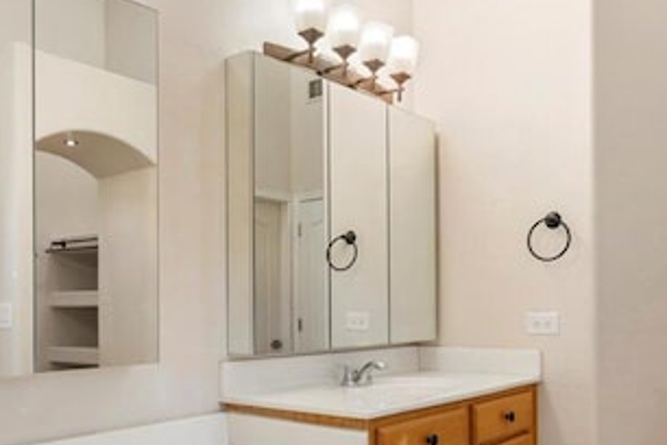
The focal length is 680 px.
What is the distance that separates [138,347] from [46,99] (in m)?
0.69

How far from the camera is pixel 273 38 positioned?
254cm

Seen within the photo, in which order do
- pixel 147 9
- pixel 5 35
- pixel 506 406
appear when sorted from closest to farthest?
pixel 5 35 < pixel 147 9 < pixel 506 406

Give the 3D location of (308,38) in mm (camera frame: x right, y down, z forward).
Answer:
(-93, -656, 2568)

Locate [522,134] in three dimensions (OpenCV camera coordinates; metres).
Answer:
(0.76, -0.35, 2.85)

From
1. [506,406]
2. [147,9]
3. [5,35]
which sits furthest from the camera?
[506,406]

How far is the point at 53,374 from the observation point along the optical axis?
1719 mm

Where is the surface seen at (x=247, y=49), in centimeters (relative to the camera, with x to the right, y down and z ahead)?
(-30, -59, 243)

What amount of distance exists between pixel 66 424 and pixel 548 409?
180 cm

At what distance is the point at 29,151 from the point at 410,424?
1.28m

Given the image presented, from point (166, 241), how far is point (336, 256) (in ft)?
2.47

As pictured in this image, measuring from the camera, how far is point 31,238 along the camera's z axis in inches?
65.3

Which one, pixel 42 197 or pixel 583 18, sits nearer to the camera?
pixel 42 197

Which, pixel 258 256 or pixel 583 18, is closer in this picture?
pixel 258 256

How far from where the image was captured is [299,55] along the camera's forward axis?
2.56 meters

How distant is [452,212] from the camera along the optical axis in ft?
9.99

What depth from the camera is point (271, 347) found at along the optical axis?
7.42 ft

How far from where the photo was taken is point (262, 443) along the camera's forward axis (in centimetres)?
206

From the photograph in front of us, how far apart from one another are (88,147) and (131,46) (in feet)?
1.08

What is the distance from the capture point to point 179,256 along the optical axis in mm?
2095

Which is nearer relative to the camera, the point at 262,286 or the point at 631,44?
the point at 262,286

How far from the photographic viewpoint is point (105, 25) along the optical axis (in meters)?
1.89

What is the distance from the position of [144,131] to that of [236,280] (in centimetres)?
55
